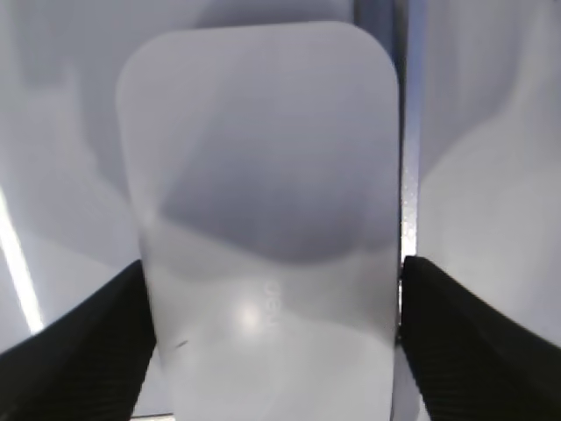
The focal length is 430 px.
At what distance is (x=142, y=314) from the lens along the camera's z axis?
105 millimetres

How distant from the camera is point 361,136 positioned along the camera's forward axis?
0.317 ft

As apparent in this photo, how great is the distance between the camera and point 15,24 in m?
0.118

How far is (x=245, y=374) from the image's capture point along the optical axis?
0.114 m

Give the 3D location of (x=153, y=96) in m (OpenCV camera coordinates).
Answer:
(-0.028, -0.021, 0.092)

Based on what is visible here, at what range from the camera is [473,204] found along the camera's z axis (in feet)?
0.485

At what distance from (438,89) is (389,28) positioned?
0.084ft

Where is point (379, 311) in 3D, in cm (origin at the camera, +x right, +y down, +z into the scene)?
(2.5, 3.0, 11.0)

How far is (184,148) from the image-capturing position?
9.5 centimetres

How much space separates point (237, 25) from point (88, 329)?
0.278ft

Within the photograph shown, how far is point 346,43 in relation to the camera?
0.300 ft

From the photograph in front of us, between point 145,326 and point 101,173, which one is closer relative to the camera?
point 145,326

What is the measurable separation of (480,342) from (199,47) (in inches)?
3.13

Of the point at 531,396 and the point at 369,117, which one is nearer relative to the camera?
the point at 531,396

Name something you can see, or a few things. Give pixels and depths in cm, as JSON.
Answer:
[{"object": "eraser", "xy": [264, 220], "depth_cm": 10.1}]

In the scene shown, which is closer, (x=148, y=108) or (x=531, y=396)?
(x=531, y=396)

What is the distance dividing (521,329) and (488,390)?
0.016 metres

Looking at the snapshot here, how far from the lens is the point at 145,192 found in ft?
0.320
